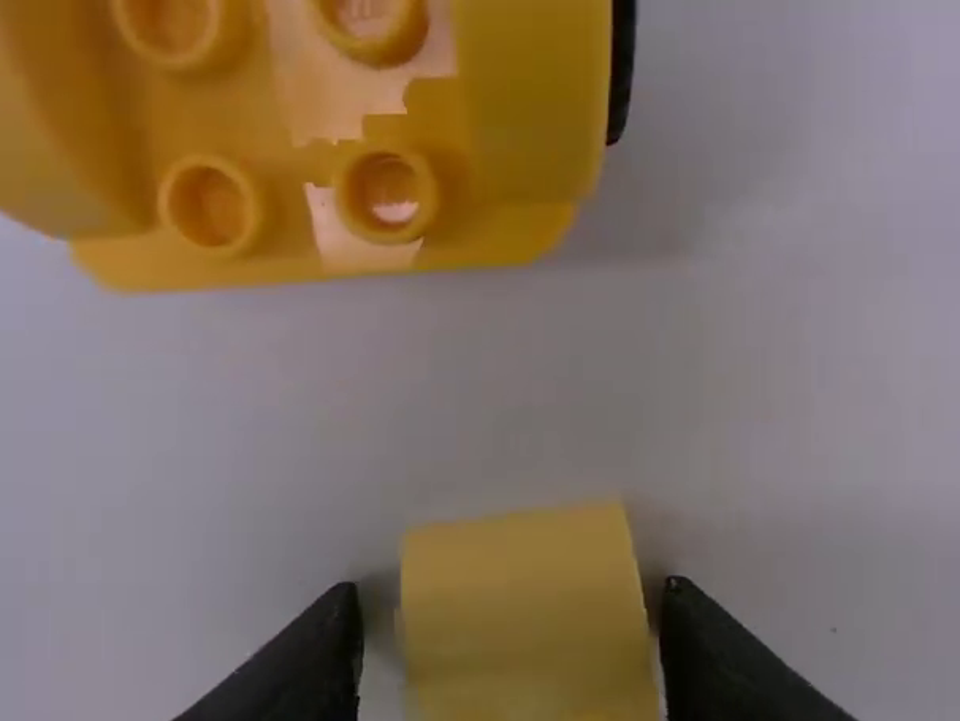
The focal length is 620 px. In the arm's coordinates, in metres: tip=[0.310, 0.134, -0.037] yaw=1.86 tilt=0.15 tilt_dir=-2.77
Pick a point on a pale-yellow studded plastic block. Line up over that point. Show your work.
Pale-yellow studded plastic block: at (526, 640)
Where the gripper would land: (513, 615)
Error right in the image ≈ 0.002 m
Error up in the image ≈ 0.009 m, ignoring height (the point only appears below the landing spot because of the viewpoint)
Image right, in the arm's axes = (cos(yaw), sin(yaw)) = (cos(1.86), sin(1.86)) = (-0.285, 0.958)
Image up, in the arm's axes = (-sin(yaw), cos(yaw)) = (-0.958, -0.285)
Move = error right * image right + error up * image up = 0.002 * (-0.285, 0.958) + 0.009 * (-0.958, -0.285) = (-0.009, -0.001) m
Goal = tip + move = (0.310, 0.134) + (-0.009, -0.001) = (0.301, 0.133) m
Length of the move = sqrt((-0.009)^2 + (-0.001)^2) = 0.009 m
Lined up before moving (within 0.02 m)? 0.009 < 0.02, so yes
